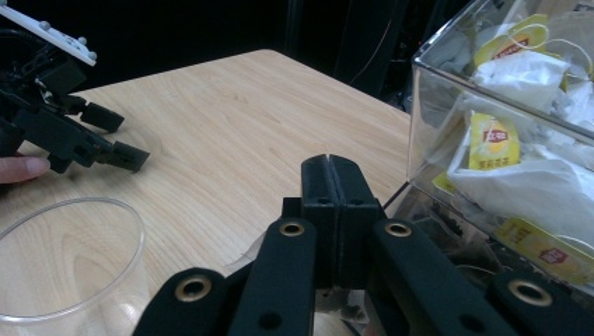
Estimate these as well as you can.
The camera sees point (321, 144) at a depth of 40.7cm.
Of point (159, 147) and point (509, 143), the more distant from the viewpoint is point (159, 147).
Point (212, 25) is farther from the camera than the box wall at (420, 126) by 109.4cm.
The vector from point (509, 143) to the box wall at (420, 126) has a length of 4.1cm.
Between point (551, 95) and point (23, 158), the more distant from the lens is point (23, 158).
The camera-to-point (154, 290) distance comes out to 23.1cm.
